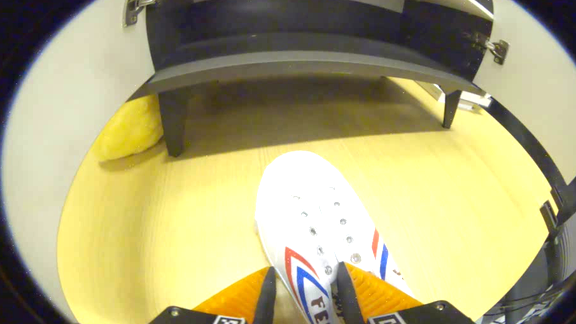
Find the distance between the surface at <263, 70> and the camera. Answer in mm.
Around 156 mm

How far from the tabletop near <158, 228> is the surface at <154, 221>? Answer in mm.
Around 10 mm

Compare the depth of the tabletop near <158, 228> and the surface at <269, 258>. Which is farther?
The tabletop near <158, 228>

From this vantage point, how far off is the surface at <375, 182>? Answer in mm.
Around 208 mm

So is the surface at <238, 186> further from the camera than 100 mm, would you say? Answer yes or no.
Yes

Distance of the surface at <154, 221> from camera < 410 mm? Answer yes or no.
Yes

